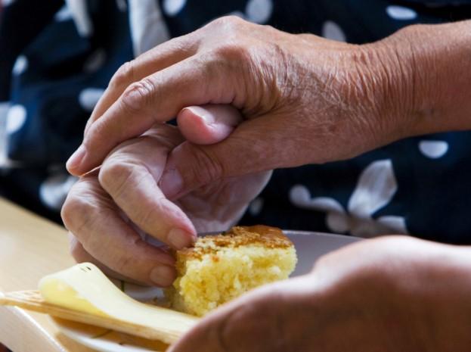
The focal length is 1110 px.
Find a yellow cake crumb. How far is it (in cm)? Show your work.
Location: (230, 267)
Edge pixels: (165, 293), (290, 241)
Apparent span = √((290 - 165)² + (293 - 241)²) = 135 px
Actual span ≈ 6.0 cm
Depth = focal length × actual span / apparent span = 1110 × 6.0 / 135 = 49.3 cm
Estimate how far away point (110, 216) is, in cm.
50.8
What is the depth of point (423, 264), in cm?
34.8
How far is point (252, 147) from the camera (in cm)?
52.5
